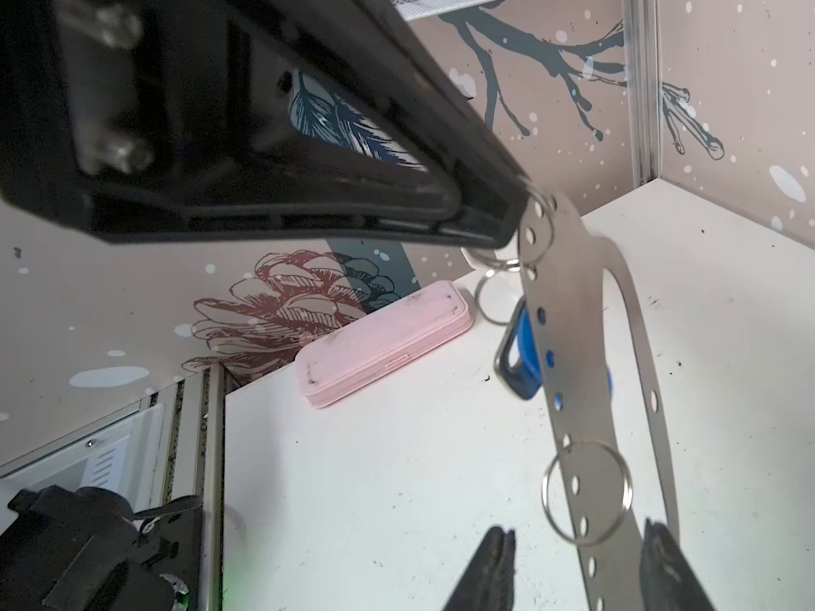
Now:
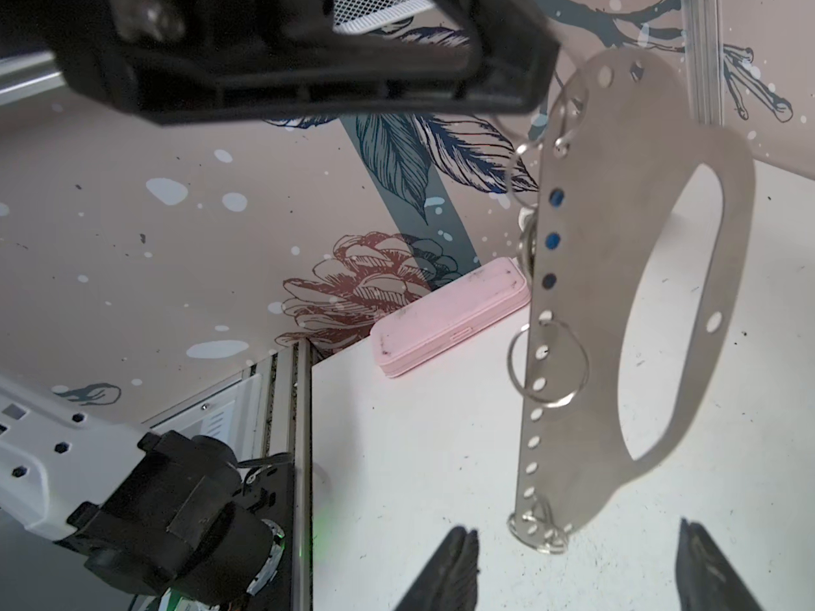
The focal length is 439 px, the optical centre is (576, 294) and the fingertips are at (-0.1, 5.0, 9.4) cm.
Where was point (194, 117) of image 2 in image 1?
[152, 238]
